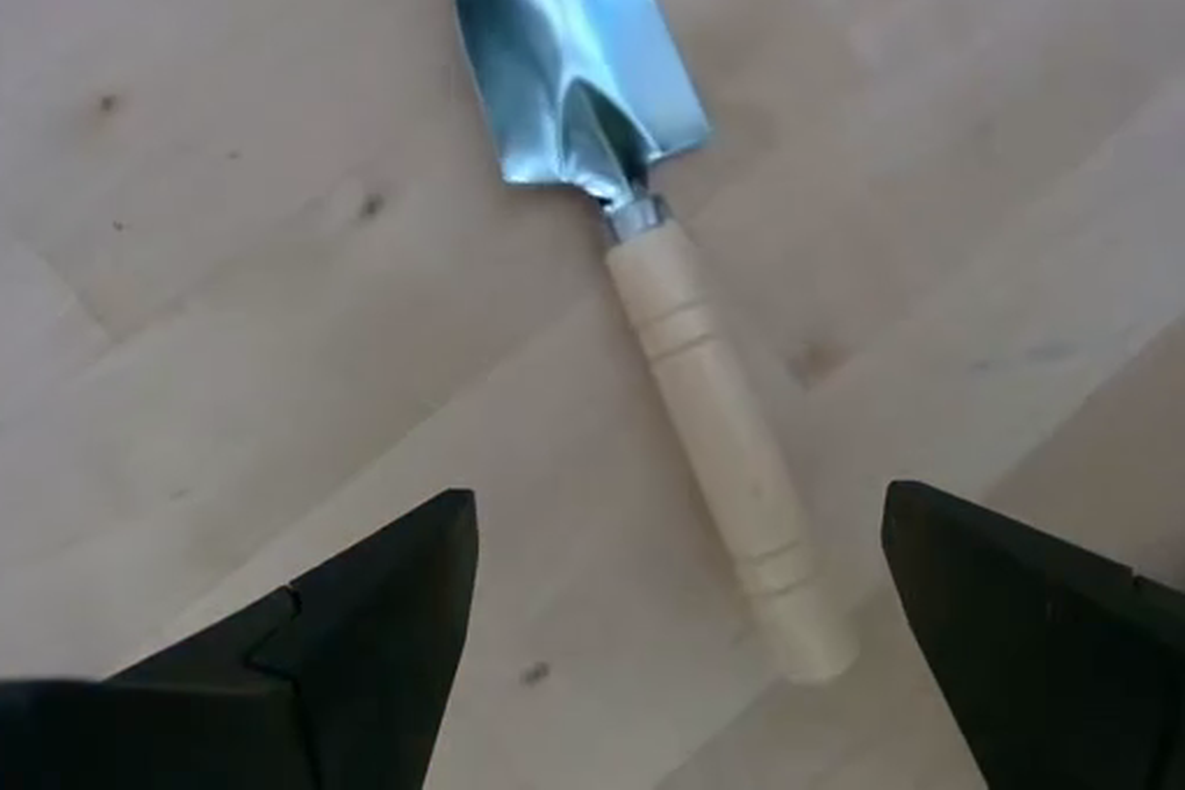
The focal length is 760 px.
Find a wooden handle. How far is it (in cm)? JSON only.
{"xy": [716, 410], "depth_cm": 16.0}
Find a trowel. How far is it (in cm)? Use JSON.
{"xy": [591, 105], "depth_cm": 14.7}
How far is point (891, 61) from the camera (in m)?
0.166
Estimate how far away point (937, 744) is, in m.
0.175
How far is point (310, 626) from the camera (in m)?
0.066
